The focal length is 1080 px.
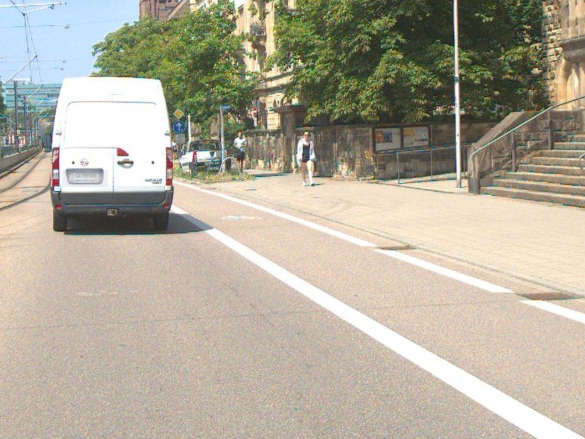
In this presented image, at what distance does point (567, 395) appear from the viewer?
6.74 m

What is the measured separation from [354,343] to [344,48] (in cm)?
2625

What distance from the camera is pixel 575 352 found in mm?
7936

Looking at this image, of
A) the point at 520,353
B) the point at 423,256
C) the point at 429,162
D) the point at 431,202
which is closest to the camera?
the point at 520,353

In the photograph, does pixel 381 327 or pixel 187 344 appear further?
pixel 381 327

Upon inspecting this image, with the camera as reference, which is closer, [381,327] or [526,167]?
[381,327]

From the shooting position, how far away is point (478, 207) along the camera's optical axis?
20655 millimetres

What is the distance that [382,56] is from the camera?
32706mm

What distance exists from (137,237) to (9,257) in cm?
296

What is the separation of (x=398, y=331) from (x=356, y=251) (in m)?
5.97

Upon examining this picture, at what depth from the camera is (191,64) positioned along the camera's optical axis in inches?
1604

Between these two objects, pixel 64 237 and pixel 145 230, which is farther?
pixel 145 230

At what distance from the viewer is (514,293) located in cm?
1105

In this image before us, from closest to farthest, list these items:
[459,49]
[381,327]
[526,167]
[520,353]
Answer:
[520,353] → [381,327] → [526,167] → [459,49]

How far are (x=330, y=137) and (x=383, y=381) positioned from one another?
31.5 meters

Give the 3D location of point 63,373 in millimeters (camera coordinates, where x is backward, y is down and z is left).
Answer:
(-7217, 972, 1521)

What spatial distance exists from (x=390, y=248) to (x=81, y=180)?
5230 millimetres

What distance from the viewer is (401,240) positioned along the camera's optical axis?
16273mm

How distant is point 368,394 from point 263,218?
13.4 meters

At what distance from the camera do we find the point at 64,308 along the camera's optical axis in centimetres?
995

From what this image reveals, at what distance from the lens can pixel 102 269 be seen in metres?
12.6

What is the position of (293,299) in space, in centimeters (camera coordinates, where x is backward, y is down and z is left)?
(-1046, 73, -1)

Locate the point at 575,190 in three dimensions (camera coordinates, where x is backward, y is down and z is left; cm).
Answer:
(-2159, -55, -559)
